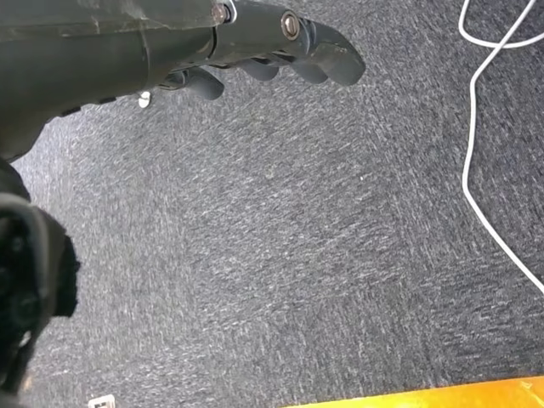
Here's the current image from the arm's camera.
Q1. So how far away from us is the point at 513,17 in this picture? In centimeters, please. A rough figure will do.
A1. Depth: 55 cm.

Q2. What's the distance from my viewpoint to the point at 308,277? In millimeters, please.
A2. I'd estimate 679 mm.

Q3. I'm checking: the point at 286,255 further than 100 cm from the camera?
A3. Nope

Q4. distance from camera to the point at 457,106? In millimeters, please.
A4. Roughly 576 mm from the viewpoint.

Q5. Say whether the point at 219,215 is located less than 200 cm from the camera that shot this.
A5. Yep

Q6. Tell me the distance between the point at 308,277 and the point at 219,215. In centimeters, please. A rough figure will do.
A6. Just about 26 cm.

